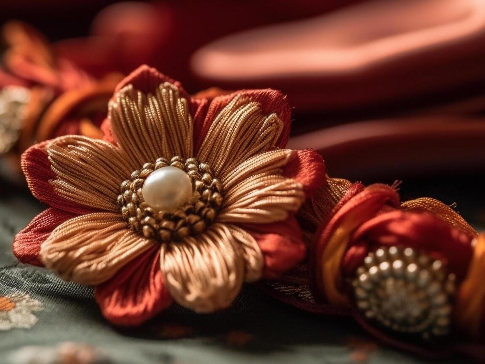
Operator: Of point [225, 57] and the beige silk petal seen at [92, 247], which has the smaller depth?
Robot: the beige silk petal seen at [92, 247]
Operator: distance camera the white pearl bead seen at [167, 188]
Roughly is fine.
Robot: ~16 cm
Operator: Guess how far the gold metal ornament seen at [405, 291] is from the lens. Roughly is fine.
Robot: ~15 cm
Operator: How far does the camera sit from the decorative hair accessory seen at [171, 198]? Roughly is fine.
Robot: ~16 cm
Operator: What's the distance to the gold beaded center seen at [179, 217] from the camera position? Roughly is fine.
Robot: ~16 cm
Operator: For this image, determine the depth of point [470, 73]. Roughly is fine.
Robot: ~21 cm
